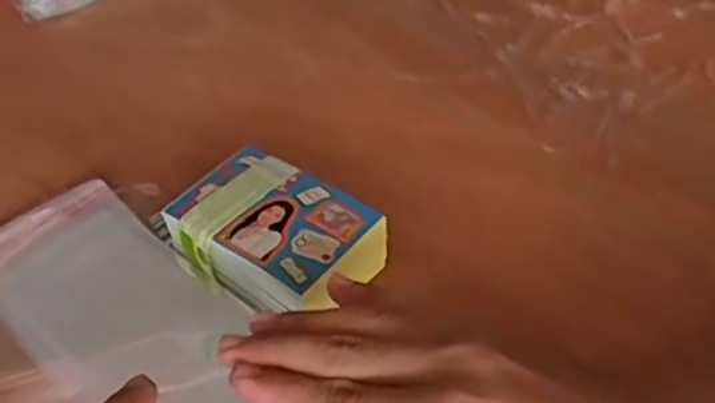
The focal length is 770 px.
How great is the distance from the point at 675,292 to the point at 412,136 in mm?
179

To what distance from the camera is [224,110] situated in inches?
20.00

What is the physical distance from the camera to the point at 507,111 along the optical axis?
1.592 feet

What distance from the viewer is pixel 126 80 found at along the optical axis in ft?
1.807

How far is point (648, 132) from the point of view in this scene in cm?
45.5

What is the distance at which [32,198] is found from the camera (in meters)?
0.458

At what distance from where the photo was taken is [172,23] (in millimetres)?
600

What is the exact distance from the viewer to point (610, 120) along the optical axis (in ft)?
1.519

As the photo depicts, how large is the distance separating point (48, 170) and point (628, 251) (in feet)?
1.140

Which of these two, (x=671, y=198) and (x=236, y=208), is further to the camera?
(x=671, y=198)

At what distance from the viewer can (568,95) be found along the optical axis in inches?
19.12

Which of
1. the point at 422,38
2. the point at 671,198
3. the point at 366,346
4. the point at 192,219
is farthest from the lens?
the point at 422,38

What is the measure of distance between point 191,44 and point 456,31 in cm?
19.8

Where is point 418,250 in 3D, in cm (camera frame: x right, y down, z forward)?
(3.2, 2.5, 39.9)

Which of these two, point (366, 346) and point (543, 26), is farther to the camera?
point (543, 26)

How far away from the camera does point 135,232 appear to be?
414mm

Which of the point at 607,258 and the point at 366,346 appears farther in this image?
the point at 607,258

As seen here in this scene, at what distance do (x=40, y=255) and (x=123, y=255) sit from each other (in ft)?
0.151

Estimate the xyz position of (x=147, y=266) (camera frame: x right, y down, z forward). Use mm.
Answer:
(-109, 34, 397)

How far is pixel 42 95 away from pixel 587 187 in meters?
0.385

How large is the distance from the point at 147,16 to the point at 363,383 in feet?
1.436

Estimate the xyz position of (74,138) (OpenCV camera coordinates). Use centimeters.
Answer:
(-18.8, -4.2, 50.6)

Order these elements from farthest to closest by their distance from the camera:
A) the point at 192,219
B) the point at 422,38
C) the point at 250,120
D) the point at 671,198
the point at 422,38 → the point at 250,120 → the point at 671,198 → the point at 192,219
